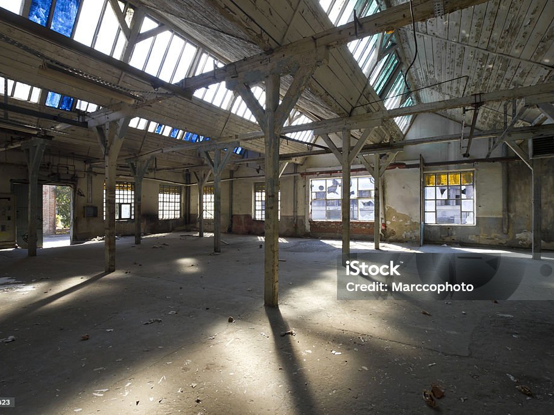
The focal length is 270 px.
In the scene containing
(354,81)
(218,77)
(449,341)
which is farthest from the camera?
(354,81)

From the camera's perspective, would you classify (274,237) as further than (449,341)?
Yes

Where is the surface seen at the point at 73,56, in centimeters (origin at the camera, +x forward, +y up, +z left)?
(579, 325, 440)

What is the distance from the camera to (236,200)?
1677cm

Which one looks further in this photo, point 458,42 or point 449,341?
point 458,42

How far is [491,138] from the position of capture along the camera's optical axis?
10.7 m

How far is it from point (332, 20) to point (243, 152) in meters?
11.2

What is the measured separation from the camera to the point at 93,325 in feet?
10.9

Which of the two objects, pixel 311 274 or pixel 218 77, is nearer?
pixel 218 77

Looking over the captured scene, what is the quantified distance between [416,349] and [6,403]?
3477 mm

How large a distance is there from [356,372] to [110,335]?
2674 millimetres

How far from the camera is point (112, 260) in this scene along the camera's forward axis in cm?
629

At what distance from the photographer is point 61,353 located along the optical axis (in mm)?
2642

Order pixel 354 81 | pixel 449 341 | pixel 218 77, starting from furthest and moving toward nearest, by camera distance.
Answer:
pixel 354 81, pixel 218 77, pixel 449 341

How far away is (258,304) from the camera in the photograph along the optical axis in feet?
13.4

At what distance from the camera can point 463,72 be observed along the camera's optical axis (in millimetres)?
6801

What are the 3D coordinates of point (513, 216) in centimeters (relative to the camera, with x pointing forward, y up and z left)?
(1042, -35, -911)

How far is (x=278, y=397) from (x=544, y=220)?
12.5m

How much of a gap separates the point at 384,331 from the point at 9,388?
11.6ft

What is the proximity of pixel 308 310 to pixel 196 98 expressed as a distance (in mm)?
7327

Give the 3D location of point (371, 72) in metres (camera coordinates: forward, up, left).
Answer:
(6.87, 3.45, -2.40)

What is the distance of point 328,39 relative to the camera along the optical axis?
3.43 m

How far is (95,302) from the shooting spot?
163 inches
